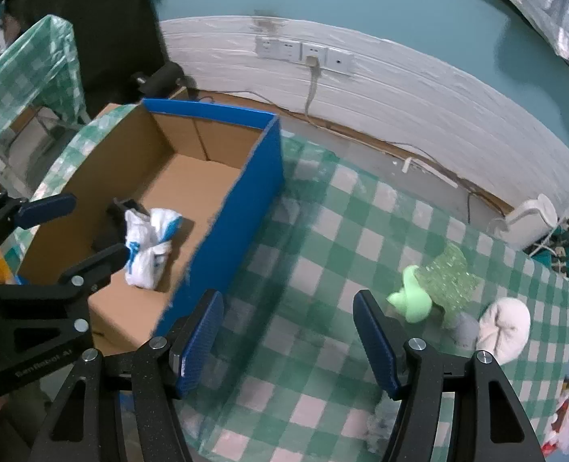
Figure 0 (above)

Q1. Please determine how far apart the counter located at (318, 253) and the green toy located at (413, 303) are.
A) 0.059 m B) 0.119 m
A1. B)

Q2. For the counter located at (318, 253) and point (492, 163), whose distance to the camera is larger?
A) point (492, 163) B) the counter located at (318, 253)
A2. A)

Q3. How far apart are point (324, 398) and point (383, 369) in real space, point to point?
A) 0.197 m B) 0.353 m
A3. A)

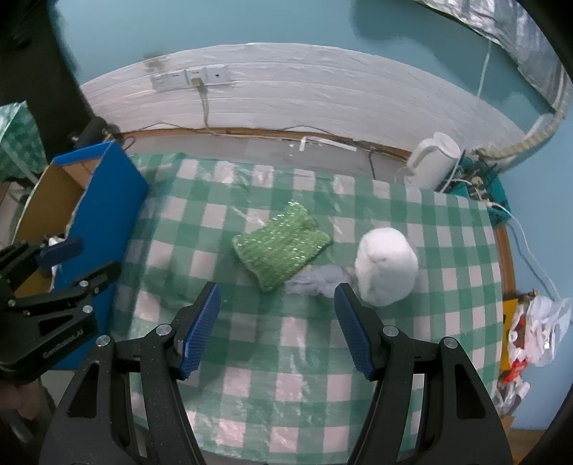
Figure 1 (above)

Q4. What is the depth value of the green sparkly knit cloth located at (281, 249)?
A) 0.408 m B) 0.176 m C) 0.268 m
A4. C)

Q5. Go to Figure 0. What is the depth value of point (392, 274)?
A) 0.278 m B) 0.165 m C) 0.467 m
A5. A)

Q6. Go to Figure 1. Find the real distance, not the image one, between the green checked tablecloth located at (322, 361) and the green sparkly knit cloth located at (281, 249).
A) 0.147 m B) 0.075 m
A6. A)

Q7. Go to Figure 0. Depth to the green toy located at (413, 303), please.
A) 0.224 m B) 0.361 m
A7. A)

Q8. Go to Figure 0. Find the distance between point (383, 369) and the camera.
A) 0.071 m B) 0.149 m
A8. A)

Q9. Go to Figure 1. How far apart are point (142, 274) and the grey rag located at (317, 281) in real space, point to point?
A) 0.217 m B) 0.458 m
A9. A)

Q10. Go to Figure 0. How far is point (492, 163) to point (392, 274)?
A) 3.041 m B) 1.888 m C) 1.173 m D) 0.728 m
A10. D)

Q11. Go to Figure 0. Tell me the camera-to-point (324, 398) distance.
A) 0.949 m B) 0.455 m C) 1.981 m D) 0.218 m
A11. D)

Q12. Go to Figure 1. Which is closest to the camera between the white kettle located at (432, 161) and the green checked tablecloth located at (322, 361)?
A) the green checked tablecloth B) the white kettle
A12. A)

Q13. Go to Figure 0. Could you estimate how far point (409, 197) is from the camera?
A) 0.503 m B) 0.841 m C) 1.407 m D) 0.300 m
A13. D)

